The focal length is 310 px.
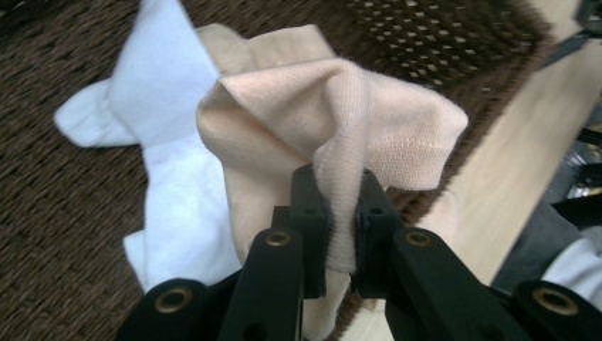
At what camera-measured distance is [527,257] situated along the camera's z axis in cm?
40.2

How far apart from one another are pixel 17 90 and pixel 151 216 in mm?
116

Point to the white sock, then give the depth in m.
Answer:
(171,176), 0.206 m

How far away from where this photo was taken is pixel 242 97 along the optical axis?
0.09m

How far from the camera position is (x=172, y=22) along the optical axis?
0.19 m

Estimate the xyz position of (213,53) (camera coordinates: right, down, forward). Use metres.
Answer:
(-0.058, -0.078, 0.203)

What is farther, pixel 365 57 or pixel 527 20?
pixel 365 57

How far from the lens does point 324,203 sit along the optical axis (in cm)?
8.7

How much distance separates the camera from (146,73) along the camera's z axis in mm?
190

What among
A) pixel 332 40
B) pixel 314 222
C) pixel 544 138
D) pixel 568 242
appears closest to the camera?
pixel 314 222

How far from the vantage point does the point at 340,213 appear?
0.284 ft

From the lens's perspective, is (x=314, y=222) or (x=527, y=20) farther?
(x=527, y=20)

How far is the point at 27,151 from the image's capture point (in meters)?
0.19

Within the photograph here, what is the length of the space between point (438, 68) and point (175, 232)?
0.767 feet

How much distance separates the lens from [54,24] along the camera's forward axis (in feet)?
0.67

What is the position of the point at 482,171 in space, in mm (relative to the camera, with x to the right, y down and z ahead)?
(185, 0, 313)

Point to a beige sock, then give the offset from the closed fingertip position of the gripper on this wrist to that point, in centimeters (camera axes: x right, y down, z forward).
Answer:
(334,107), offset (0.0, -2.6, -2.4)

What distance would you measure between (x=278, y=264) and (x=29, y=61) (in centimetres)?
23.7
